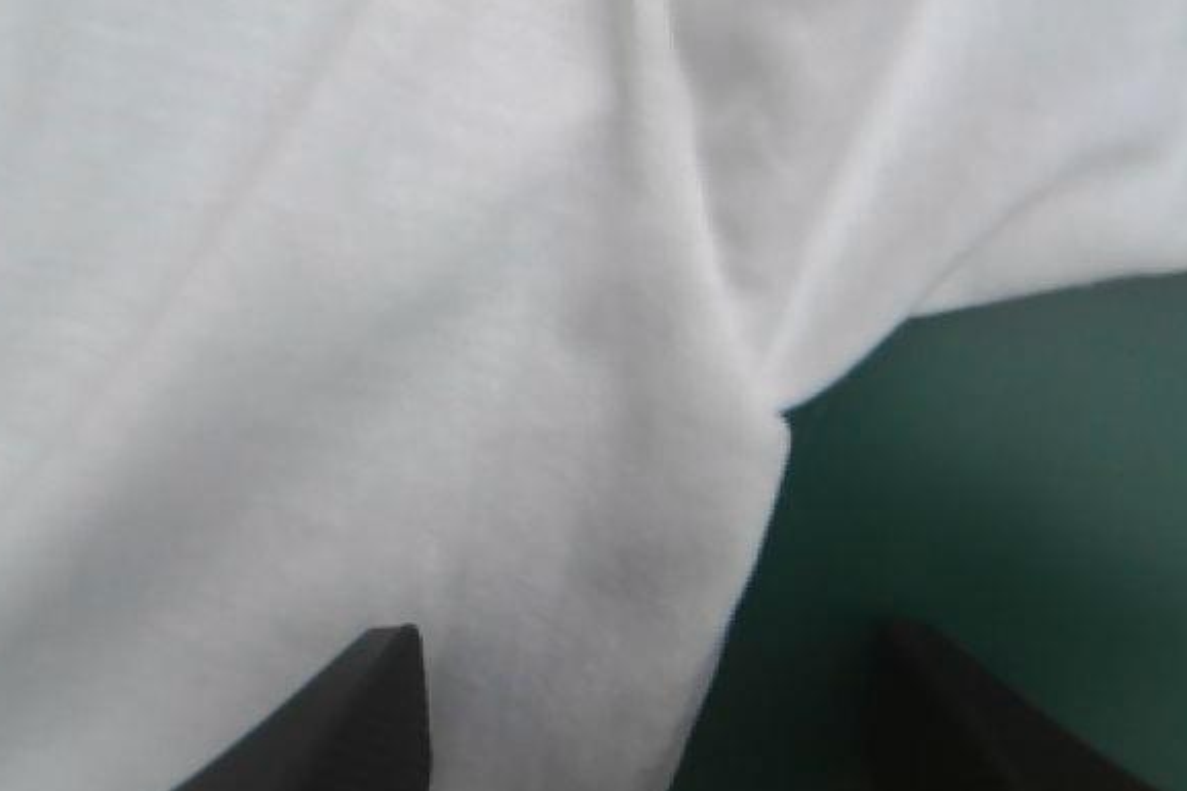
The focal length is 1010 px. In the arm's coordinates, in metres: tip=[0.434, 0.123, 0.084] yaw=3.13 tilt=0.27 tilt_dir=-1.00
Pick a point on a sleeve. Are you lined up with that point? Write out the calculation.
Sleeve: pixel (914, 148)
Going straight down, the gripper lands at: (642, 689)
Offset right in the picture ≈ 0.028 m
Offset up in the picture ≈ 0.064 m
Picture right, in the arm's axes = (cos(yaw), sin(yaw)) = (cos(3.13), sin(3.13)) = (-1.000, 0.012)
Picture up, in the arm's axes = (-sin(yaw), cos(yaw)) = (-0.012, -1.000)
Move = offset right × picture right + offset up × picture up = 0.028 × (-1.000, 0.012) + 0.064 × (-0.012, -1.000) = (-0.029, -0.064) m
Goal = tip + move = (0.434, 0.123) + (-0.029, -0.064) = (0.405, 0.059) m
Length of the move = √((-0.029)² + (-0.064)²) = 0.070 m
Lined up (within 0.02 m)? 0.070 ≥ 0.02, so no
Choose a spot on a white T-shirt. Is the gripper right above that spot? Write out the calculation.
White T-shirt: pixel (399, 303)
Going straight down, the gripper lands at: (642, 689)
Offset right in the picture ≈ -0.032 m
Offset up in the picture ≈ 0.046 m
Picture right, in the arm's axes = (cos(yaw), sin(yaw)) = (cos(3.13), sin(3.13)) = (-1.000, 0.012)
Picture up, in the arm's axes = (-sin(yaw), cos(yaw)) = (-0.012, -1.000)
Move = offset right × picture right + offset up × picture up = -0.032 × (-1.000, 0.012) + 0.046 × (-0.012, -1.000) = (0.031, -0.046) m
Goal = tip + move = (0.434, 0.123) + (0.031, -0.046) = (0.465, 0.077) m
Length of the move = √(0.031² + (-0.046)²) = 0.055 m
Lined up (within 0.02 m)? 0.055 ≥ 0.02, so no
